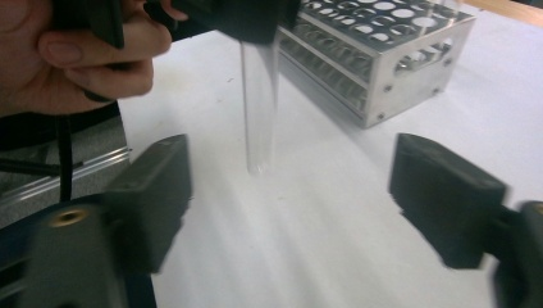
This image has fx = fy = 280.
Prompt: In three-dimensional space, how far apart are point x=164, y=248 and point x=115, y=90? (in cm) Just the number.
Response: 12.1

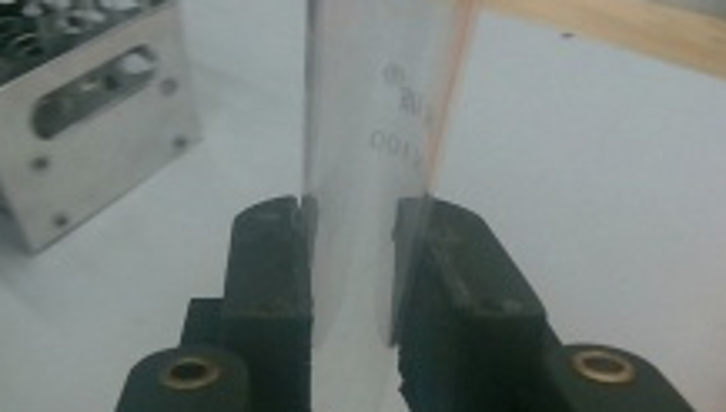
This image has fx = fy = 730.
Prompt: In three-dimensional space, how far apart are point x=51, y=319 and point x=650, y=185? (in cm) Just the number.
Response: 25.7

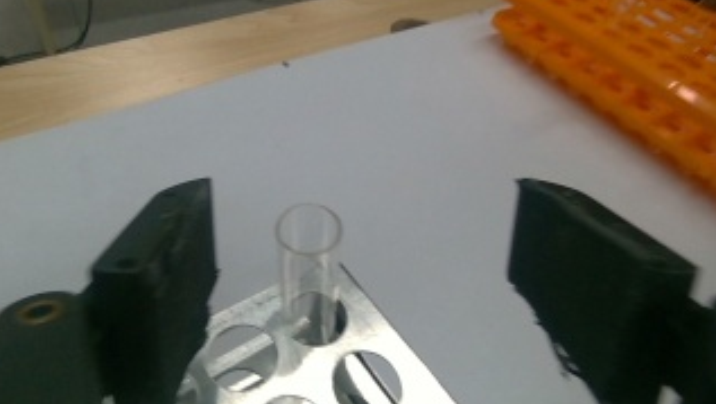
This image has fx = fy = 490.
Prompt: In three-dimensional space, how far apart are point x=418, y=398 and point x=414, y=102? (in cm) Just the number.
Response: 24.0

